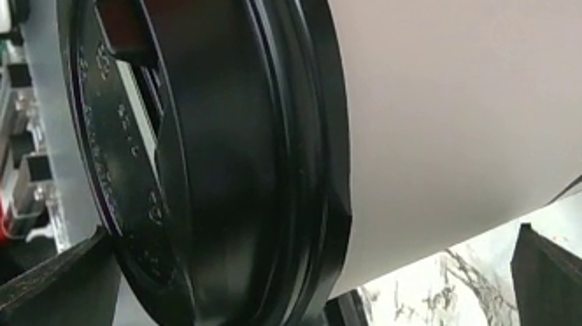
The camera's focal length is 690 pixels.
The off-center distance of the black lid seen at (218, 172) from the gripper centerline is 1.2 cm to the left.
